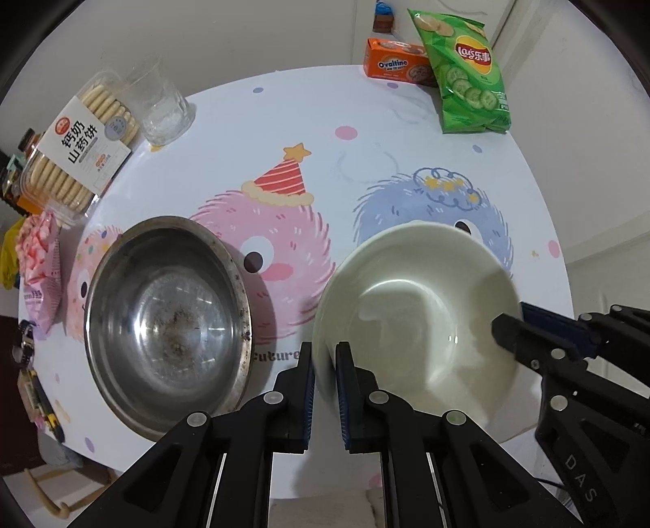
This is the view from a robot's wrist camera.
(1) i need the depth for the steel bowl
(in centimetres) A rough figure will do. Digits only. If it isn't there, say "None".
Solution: 21
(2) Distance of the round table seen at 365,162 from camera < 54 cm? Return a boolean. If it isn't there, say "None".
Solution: true
